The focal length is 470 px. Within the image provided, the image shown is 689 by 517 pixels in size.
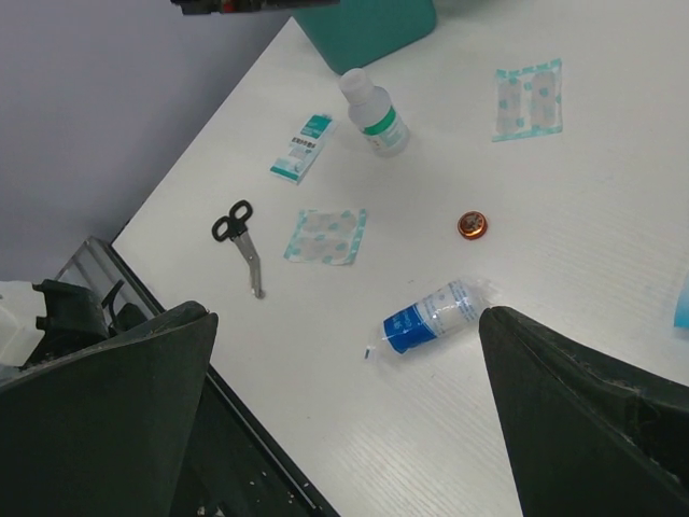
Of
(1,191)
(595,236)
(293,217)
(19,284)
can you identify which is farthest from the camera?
(1,191)

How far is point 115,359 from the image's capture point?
0.310 ft

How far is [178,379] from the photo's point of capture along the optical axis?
0.121 metres

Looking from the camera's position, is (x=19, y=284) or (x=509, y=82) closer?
(x=19, y=284)

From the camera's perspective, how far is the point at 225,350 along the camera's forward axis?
1.667ft

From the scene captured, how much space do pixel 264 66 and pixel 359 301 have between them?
1.440 feet

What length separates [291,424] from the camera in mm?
433

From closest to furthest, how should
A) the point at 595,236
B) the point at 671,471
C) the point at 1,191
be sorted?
the point at 671,471, the point at 595,236, the point at 1,191

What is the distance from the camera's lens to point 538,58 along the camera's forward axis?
0.467 metres

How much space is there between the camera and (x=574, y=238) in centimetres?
37.7

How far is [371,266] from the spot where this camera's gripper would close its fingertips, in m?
0.313

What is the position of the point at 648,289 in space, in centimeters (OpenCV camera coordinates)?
(22.4, 2.3, 33.5)

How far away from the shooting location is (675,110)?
37.9 cm

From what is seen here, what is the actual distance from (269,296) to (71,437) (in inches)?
17.10

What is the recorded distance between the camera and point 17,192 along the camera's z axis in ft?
2.100

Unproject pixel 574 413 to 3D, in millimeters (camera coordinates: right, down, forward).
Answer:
(45, 30, 88)

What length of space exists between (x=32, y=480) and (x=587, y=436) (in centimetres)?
9.1

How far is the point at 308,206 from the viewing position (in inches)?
21.18

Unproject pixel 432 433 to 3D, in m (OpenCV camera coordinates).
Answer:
(0.070, 0.139, 0.368)

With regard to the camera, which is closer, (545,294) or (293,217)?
(545,294)

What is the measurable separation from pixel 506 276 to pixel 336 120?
301mm

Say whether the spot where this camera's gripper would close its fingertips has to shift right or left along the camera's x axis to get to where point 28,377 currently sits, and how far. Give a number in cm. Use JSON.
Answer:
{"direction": "left", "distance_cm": 5.5}

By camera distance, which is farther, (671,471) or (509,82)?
(509,82)

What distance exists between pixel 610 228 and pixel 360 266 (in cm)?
22.5

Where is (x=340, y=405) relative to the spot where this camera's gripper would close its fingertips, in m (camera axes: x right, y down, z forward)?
(-0.004, 0.114, 0.267)

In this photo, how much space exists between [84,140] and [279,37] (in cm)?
32.7

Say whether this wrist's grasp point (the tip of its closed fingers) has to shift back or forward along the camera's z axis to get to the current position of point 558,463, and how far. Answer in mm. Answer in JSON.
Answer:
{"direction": "back", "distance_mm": 55}
